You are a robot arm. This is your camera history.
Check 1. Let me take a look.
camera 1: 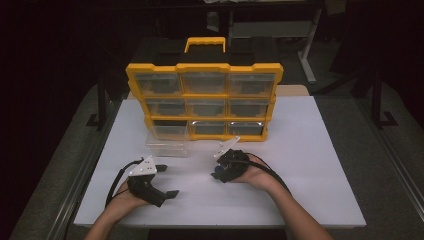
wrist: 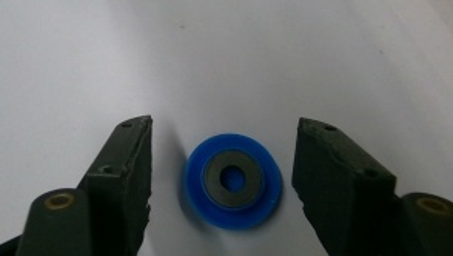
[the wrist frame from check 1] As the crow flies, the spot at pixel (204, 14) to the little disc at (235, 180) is 6.8 centimetres.
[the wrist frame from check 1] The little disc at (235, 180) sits 10.6 centimetres from the camera.
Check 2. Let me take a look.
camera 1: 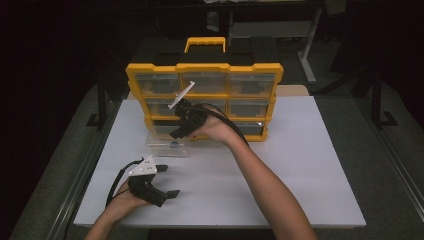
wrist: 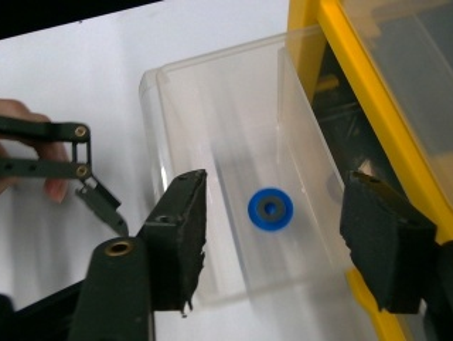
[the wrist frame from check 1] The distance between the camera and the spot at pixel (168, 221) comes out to 10.5 centimetres.
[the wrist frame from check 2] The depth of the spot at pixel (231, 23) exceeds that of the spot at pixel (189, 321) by 9.0 centimetres.
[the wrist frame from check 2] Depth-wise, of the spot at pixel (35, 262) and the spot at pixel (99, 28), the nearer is the spot at pixel (35, 262).
